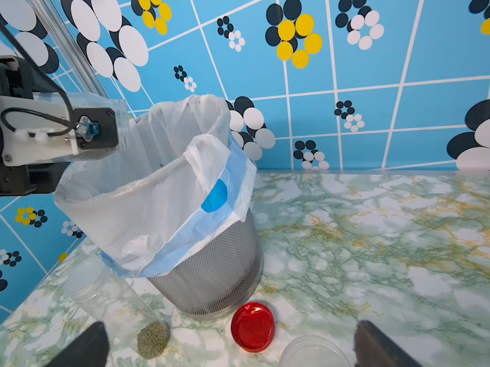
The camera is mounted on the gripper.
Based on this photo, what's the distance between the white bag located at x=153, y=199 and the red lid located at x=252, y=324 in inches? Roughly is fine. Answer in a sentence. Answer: The real-world distance between the white bag located at x=153, y=199 and the red lid located at x=252, y=324 is approximately 10 inches.
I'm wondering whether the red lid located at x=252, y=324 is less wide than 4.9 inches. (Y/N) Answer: Y
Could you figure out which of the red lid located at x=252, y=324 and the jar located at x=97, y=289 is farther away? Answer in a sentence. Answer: Between the jar located at x=97, y=289 and the red lid located at x=252, y=324, the one that lies farther from the camera is the red lid.
